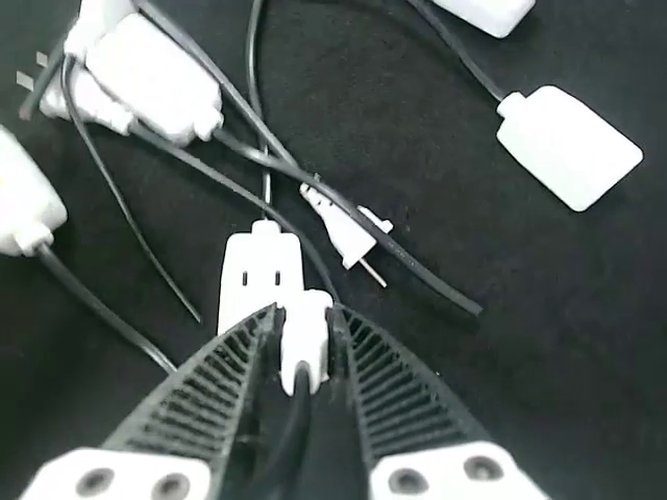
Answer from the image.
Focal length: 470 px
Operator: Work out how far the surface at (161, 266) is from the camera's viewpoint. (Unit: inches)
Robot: about 7.3 inches
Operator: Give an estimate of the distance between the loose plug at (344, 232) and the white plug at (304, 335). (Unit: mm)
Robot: about 73 millimeters
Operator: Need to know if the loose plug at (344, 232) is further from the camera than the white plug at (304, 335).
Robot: yes
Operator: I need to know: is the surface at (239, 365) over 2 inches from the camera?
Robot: yes
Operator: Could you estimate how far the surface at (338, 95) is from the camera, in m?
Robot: about 0.203 meters
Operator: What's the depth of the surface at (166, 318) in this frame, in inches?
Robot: about 7.1 inches
